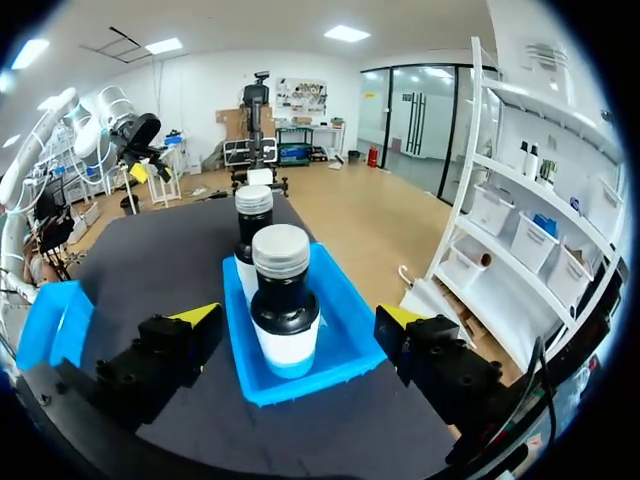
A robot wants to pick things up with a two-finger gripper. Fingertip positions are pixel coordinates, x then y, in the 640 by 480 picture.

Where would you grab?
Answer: [[241, 279], [323, 276]]

